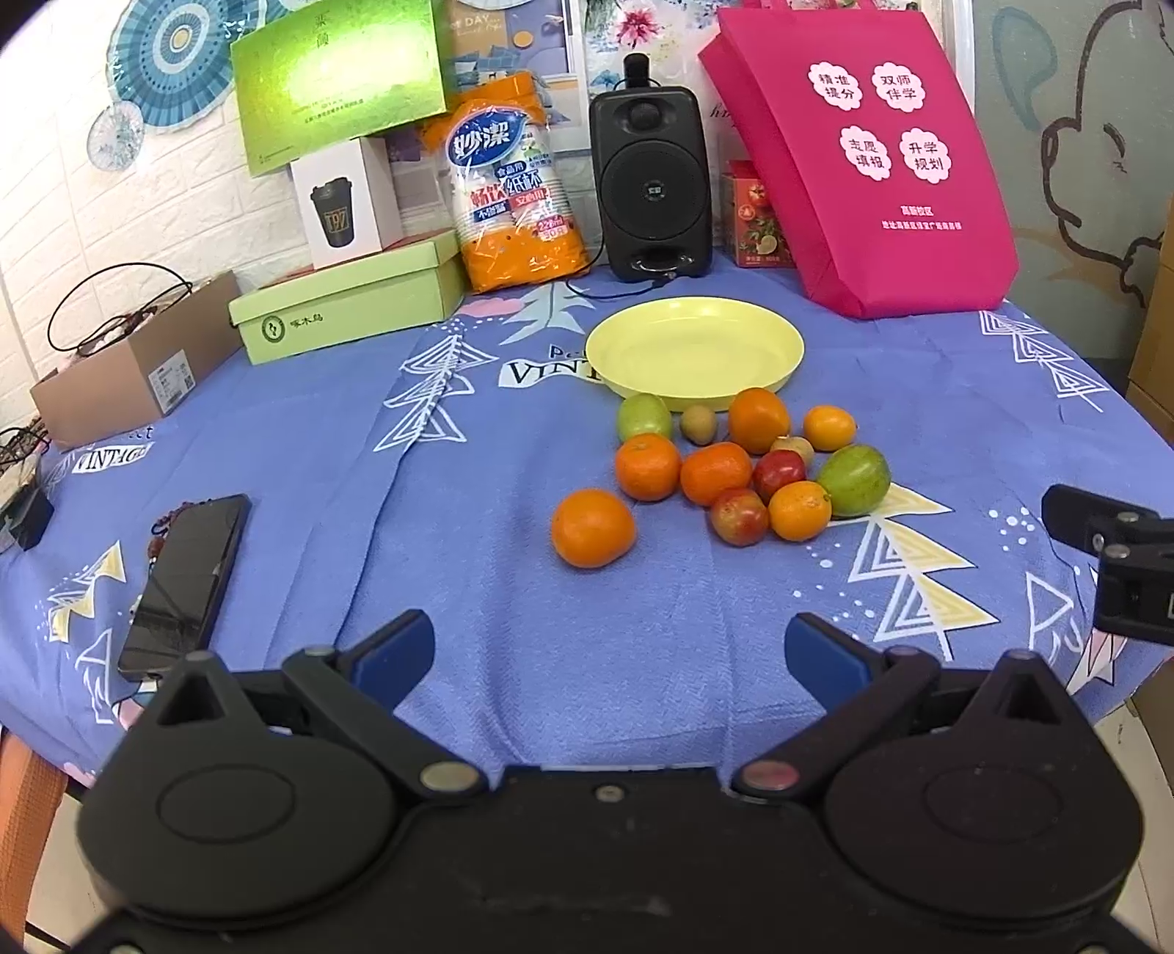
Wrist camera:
Prompt: Who's closer to the camera, the yellow plate or the black phone?
Response: the black phone

Prompt: check: width of the orange located at 593,528 < 10 cm?
Response: yes

Prompt: Can you tell how far the orange located at 593,528 is from the camera?
Response: 27.6 cm

